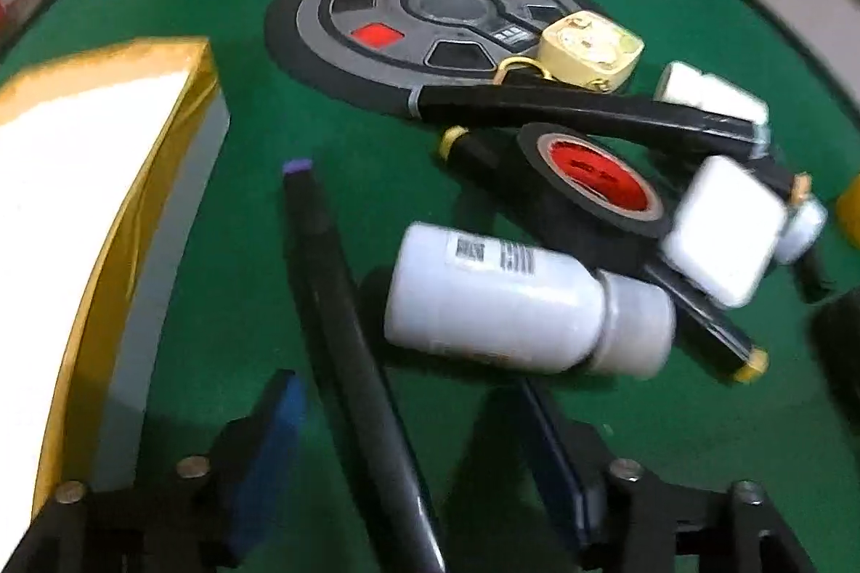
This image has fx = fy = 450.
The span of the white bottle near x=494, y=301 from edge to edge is 1.3in.
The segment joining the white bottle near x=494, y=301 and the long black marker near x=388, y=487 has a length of 2.2in.
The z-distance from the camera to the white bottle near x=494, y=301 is 4.5in.
